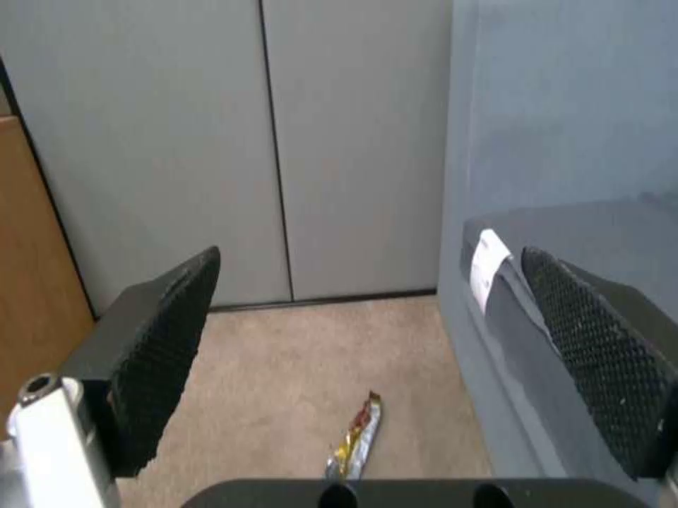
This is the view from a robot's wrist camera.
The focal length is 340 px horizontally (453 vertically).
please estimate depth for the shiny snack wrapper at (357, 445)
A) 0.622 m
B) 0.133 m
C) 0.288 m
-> A
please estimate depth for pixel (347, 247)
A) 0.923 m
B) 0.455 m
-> A
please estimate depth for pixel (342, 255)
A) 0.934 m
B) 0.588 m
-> A
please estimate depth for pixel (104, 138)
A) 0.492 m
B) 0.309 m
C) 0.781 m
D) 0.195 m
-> C
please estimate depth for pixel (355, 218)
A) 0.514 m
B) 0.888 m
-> B
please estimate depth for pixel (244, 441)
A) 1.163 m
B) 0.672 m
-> B
